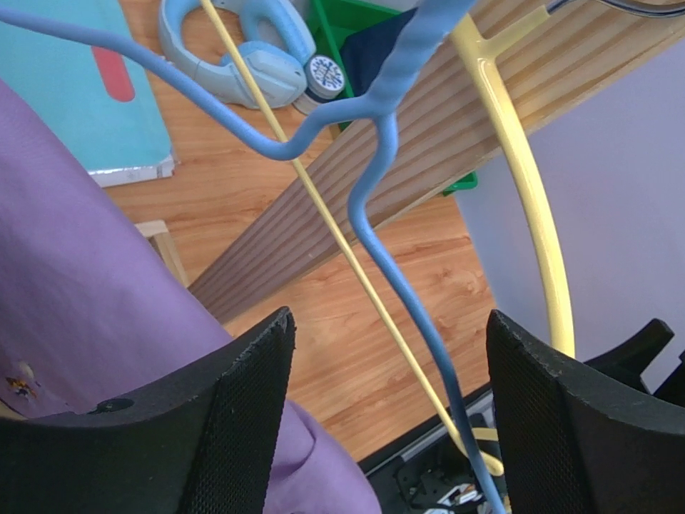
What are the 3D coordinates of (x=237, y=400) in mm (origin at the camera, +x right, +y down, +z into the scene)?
(-21, 30, 98)

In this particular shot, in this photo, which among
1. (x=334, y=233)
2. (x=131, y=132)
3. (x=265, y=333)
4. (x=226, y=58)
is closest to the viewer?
(x=265, y=333)

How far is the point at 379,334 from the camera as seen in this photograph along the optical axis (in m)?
0.697

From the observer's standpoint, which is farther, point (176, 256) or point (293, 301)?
point (293, 301)

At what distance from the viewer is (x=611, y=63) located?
4.88 inches

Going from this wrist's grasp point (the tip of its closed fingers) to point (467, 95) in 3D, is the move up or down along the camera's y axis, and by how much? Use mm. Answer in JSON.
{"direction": "up", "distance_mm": 79}

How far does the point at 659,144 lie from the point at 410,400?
1.722 ft

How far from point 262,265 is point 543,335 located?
67.8cm

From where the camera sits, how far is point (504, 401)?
0.396 ft

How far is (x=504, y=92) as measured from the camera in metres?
0.141

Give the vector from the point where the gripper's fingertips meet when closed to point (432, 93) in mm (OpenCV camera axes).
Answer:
(19, -84, 28)

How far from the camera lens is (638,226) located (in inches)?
26.19

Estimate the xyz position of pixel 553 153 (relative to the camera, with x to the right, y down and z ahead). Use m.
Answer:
(0.360, -0.176, 0.756)

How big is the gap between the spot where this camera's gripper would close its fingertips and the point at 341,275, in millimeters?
547

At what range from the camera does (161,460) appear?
67mm

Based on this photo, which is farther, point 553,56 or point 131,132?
point 131,132

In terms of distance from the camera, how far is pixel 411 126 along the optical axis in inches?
7.44

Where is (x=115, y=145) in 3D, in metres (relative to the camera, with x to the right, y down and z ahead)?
(-0.259, -0.128, 0.563)

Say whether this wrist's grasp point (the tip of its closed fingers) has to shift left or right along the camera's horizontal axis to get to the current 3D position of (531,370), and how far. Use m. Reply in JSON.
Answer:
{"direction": "right", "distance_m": 0.026}

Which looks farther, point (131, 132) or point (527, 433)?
point (131, 132)

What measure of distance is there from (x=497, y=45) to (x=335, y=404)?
1.811 feet

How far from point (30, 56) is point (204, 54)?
21.6 centimetres

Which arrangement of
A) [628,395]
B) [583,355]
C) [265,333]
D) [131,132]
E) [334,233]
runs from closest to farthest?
[628,395] < [265,333] < [334,233] < [131,132] < [583,355]

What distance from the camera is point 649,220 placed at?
65.1 centimetres

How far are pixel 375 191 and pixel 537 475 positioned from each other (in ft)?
0.470

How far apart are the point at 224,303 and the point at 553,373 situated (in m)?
0.315

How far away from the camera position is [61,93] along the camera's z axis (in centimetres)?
55.2
